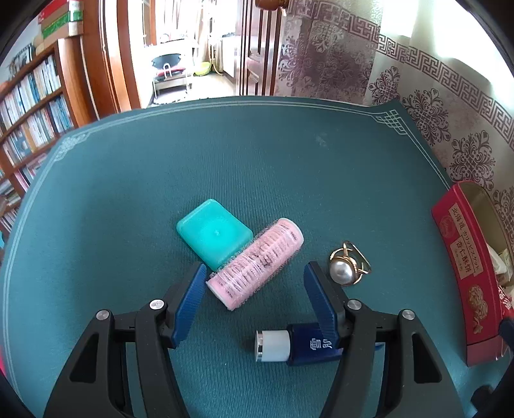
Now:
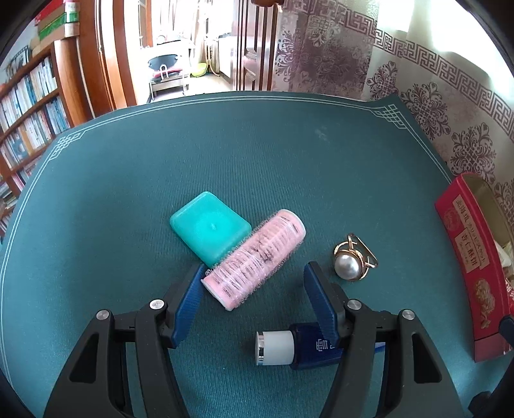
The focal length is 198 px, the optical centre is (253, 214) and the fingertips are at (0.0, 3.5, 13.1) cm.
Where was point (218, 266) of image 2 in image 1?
[222, 270]
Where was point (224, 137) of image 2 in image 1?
[227, 143]
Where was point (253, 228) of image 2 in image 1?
[254, 235]
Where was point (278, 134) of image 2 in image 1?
[280, 141]
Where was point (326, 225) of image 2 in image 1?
[324, 232]
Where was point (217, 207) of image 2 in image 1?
[221, 214]
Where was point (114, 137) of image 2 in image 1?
[118, 141]
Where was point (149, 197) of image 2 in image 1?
[154, 202]
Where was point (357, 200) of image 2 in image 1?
[354, 207]
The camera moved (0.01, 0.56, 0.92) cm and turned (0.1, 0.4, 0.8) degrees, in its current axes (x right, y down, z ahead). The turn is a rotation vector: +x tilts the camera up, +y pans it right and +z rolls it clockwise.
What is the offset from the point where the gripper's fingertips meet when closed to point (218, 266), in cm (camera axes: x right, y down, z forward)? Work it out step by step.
Same point in image 1: (222, 270)
Lens distortion: small
Corrected for the turn = (222, 270) rotated by (-0.1, -0.4, -0.8) degrees = (221, 271)
Parallax in y = 271 - 266 = 5 px, too small to triangulate
Estimated depth ≈ 10.6 cm
Right of the camera = (x - centre x) · depth / focal length = (218 - 253) · 10.6 / 198 = -1.9 cm
Down from the camera = (y - centre y) · depth / focal length = (266 - 214) · 10.6 / 198 = 2.8 cm
From the fingertips = (right, down, depth) - fingertips = (-1.9, 2.8, 10.6) - (0.0, 3.5, 13.1) = (-1.9, -0.7, -2.5) cm
Between the fingers? maybe
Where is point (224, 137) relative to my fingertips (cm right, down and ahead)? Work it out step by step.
Same point in image 1: (227, 143)
Lens distortion: small
Corrected for the turn = (227, 143) rotated by (-0.1, -0.4, -0.8) degrees = (225, 144)
Parallax in y = 144 - 137 = 7 px, too small to triangulate
Estimated depth ≈ 21.2 cm
Right of the camera ≈ -3.4 cm
Down from the camera ≈ -8.9 cm
From the fingertips = (right, down, depth) - fingertips = (-3.4, -8.9, 21.2) - (0.0, 3.5, 13.1) = (-3.4, -12.4, 8.1) cm
Between the fingers? no
